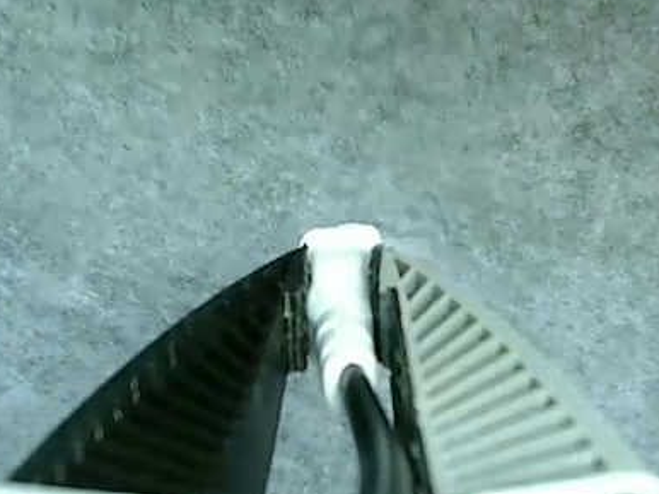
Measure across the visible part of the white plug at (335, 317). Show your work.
Physical size ≈ 1.0 cm
Endpoints: (310, 320), (371, 315)
Apparent size = √((371 − 310)² + (320 − 315)²) = 61 px
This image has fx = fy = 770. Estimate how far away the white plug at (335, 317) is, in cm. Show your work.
Depth = focal length × physical size ÷ apparent size = 770 × 1.0 ÷ 61 = 12.6 cm
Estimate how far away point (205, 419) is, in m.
0.093
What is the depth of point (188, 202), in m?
0.185
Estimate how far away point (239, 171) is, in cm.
18.5
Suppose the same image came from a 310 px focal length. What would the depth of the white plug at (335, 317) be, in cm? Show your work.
Depth = focal length × physical size ÷ apparent size = 310 × 1.0 ÷ 61 = 5.1 cm
